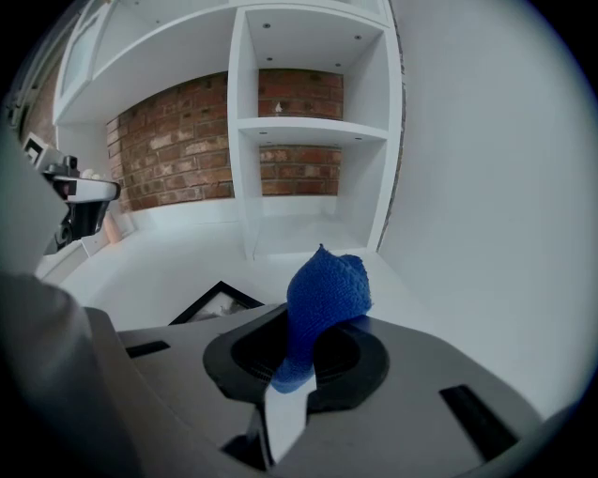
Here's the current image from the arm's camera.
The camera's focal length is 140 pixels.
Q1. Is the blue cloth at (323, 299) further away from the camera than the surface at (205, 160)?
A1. no

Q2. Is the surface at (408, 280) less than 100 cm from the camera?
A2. yes

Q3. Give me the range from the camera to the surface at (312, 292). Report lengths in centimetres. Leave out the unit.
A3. 8.0

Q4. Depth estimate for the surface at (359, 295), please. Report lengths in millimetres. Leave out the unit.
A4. 73

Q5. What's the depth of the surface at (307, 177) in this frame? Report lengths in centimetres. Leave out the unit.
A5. 52.8

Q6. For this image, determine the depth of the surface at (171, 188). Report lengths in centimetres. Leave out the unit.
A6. 46.4

